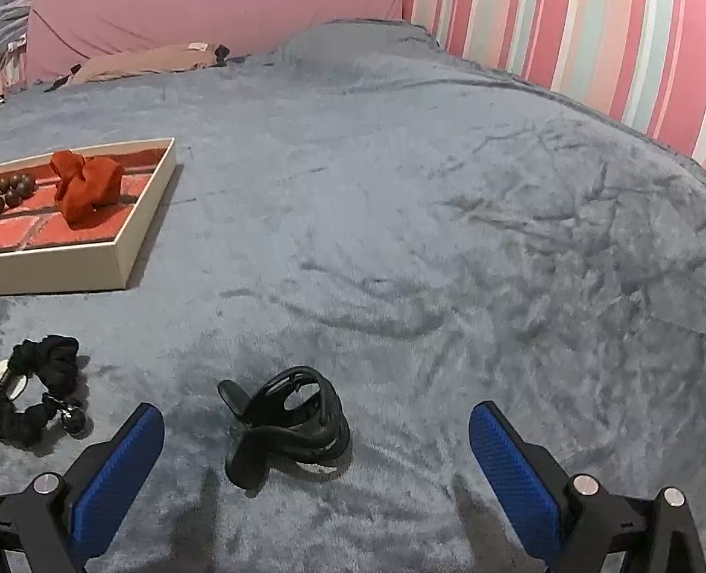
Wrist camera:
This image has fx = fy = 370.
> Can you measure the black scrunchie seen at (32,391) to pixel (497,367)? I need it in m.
Approximately 0.261 metres.
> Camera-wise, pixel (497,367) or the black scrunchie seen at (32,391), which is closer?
The black scrunchie seen at (32,391), I think.
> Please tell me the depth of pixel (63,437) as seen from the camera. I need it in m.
0.123 metres.
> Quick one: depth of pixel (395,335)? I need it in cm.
21.2 centimetres or so.
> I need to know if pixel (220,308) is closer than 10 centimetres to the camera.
nope
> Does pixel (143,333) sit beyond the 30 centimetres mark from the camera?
nope
